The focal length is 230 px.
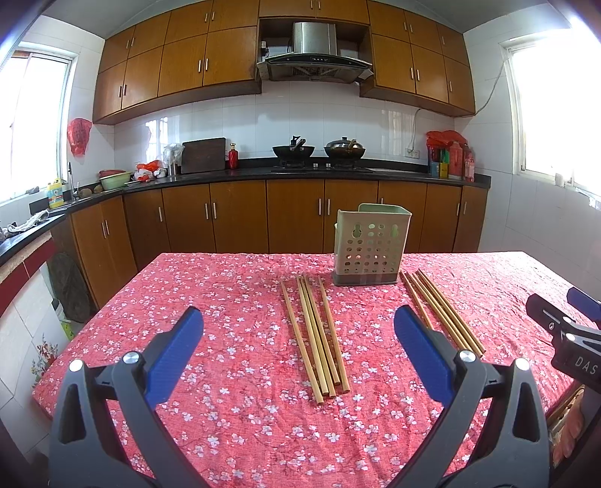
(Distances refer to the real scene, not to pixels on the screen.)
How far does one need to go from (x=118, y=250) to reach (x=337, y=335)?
5.656 ft

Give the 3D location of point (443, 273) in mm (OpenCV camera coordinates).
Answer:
(329, 65, 453)

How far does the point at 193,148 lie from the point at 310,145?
40.64 inches

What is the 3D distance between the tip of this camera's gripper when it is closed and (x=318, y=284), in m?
0.30

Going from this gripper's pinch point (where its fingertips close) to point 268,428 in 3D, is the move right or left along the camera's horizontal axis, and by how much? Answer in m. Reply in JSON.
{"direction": "left", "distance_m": 0.029}

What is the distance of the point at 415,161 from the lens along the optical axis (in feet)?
6.43

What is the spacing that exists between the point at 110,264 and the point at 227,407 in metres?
1.61

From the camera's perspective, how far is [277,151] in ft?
5.19

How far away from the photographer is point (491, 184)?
1.47m

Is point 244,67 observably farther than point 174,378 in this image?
Yes

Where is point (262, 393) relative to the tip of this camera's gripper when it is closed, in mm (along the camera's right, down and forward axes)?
(-39, 123, 76)

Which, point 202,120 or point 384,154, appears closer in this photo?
point 202,120

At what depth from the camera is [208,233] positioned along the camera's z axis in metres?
1.50

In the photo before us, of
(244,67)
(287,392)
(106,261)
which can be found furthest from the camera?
(244,67)

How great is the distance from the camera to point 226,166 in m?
1.84

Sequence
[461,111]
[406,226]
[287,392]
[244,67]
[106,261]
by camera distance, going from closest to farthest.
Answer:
[287,392], [406,226], [106,261], [244,67], [461,111]

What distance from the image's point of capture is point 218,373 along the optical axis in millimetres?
228

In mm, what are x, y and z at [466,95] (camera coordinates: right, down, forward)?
(1562, -1406, 1388)

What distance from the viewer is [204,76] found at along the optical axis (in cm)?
127.0

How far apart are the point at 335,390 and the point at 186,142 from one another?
2.11 m

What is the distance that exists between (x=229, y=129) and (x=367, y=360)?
6.648 ft

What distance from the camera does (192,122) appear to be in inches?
67.45

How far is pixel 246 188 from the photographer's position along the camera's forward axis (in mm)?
1422

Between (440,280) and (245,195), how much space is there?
4.158 ft

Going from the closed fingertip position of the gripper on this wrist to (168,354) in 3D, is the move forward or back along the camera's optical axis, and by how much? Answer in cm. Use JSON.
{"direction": "back", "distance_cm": 6.0}

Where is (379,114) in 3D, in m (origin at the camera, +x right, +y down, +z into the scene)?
(0.738, -1.206, 1.791)

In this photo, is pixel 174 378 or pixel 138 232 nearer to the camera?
pixel 174 378
